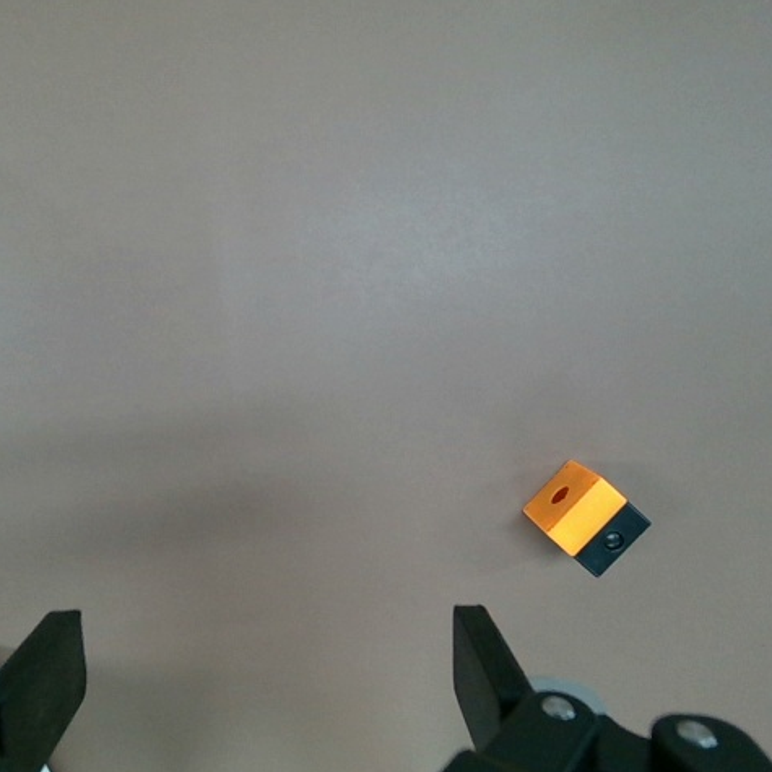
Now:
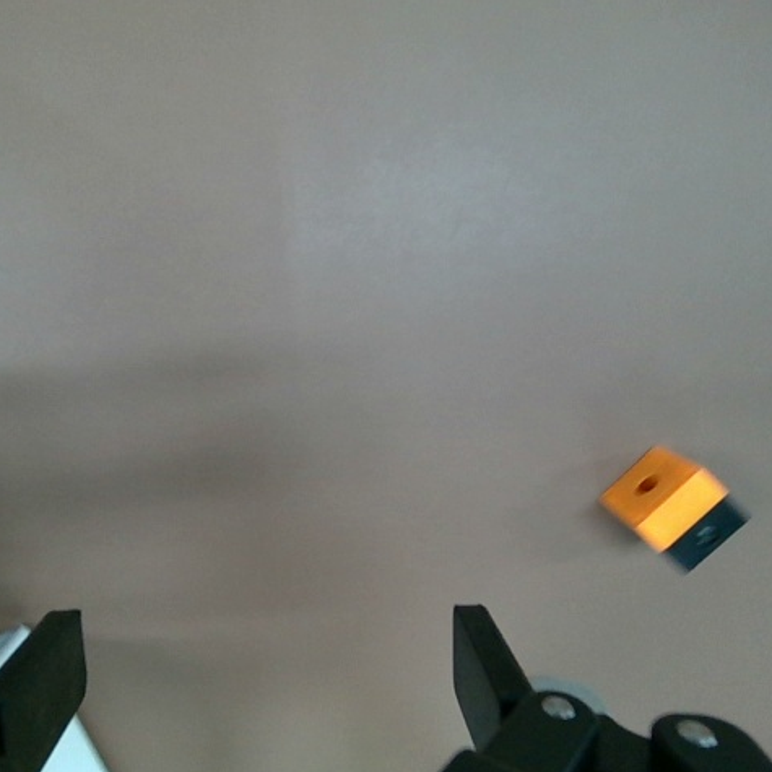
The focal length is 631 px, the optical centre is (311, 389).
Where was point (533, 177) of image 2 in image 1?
[439, 216]
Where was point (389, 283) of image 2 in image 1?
[312, 315]
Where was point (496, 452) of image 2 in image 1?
[421, 469]
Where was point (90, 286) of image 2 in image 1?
[39, 327]
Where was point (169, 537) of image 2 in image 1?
[118, 560]
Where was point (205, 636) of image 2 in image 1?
[155, 656]
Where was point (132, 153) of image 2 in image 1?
[75, 206]
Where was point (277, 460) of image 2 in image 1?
[216, 483]
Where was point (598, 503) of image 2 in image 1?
[521, 515]
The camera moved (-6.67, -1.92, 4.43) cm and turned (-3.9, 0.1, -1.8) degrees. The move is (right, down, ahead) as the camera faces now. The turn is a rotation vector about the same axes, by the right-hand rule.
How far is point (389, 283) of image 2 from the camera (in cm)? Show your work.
Match in image 1: (312, 315)
Lens distortion: small
With the camera's turn undone = (312, 315) rotated by (3.9, -0.1, 1.8) degrees = (314, 271)
Shift in x = 314 - 389 = -75 px
Pixels from centre = 314 - 311 = 3 px
Depth = (focal length * move right - pixels from centre * move ahead) / shift = (631 * (-6.67) - 3 * 4.43) / (-75) = (-4208.77 - 13.29) / (-75) = -4222.06 / (-75) = 56.3 cm
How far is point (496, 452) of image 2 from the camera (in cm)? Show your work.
Match in image 1: (421, 469)
Lens distortion: small
With the camera's turn undone = (421, 469) rotated by (3.9, -0.1, 1.8) degrees = (417, 429)
Shift in x = 417 - 496 = -79 px
Pixels from centre = 417 - 311 = 106 px
Depth = (focal length * move right - pixels from centre * move ahead) / shift = (631 * (-6.67) - 106 * 4.43) / (-79) = (-4208.77 - 469.58) / (-79) = -4678.35 / (-79) = 59.2 cm
